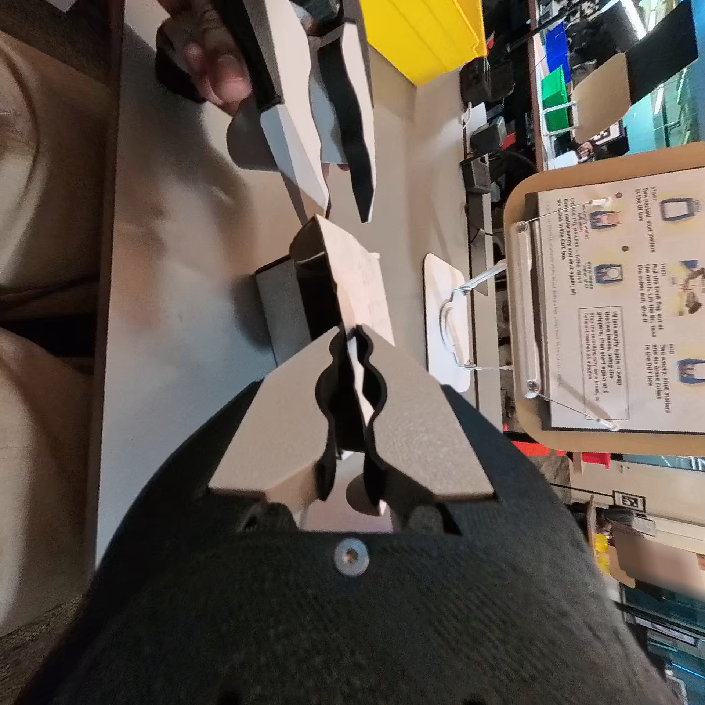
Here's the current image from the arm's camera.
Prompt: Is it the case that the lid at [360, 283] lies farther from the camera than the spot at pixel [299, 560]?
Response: yes

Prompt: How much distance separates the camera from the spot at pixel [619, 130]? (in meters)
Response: 2.154 meters

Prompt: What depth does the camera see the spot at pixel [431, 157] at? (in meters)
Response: 0.507 meters

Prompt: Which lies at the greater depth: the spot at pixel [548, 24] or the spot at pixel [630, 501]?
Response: the spot at pixel [630, 501]

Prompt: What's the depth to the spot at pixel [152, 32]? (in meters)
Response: 0.192 meters

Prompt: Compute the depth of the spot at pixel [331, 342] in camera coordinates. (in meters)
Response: 0.116 meters

